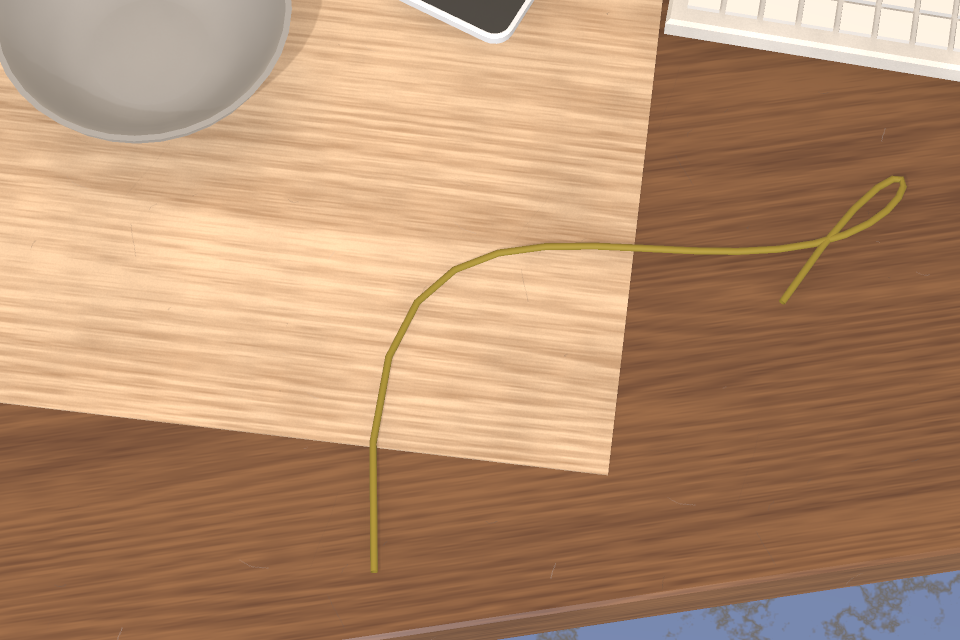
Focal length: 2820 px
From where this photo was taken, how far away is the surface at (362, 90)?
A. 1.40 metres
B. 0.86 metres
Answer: A
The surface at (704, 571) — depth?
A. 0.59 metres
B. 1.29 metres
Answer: B
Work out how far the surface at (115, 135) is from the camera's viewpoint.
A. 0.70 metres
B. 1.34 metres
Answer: B
